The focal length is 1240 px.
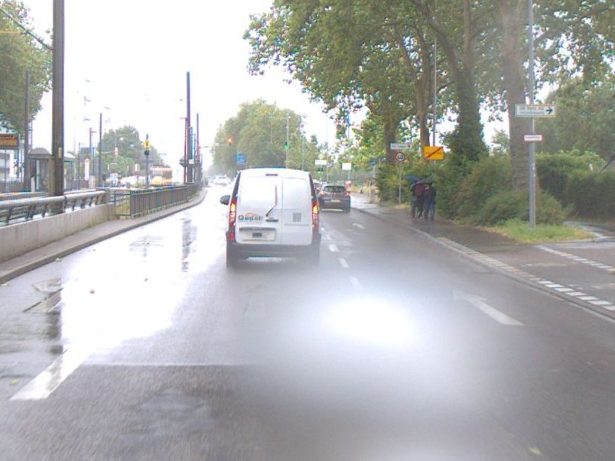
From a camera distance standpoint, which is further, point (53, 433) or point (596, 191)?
point (596, 191)

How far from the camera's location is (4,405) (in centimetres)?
831

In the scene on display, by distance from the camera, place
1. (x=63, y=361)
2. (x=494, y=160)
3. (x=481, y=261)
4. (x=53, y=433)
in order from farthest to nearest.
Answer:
(x=494, y=160) > (x=481, y=261) > (x=63, y=361) > (x=53, y=433)

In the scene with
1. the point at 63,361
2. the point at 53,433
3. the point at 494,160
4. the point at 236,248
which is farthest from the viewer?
the point at 494,160

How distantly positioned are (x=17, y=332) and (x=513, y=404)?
5.45 meters

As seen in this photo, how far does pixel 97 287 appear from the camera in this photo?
17.0 m

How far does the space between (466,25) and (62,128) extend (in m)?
25.1

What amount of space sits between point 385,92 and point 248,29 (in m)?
14.9

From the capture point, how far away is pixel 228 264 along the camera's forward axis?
2187 cm

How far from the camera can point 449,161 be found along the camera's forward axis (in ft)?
170

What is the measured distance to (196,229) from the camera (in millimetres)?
21724

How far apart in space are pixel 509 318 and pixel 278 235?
25.1 feet

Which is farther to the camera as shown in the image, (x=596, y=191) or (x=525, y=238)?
(x=596, y=191)

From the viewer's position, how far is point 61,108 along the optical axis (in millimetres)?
29458

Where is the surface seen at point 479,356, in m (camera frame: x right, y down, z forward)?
(1.56, 1.09, 11.35)

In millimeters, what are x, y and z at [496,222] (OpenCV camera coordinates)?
(6214, -270, 41024)

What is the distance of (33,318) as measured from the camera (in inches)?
527

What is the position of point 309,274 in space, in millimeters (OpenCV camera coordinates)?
(25, 726, 21813)

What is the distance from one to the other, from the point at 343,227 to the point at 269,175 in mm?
1565

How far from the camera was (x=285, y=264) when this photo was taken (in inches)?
860

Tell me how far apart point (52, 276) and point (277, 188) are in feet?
15.2

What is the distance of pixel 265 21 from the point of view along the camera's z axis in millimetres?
78948

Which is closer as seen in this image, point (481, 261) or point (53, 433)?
point (53, 433)
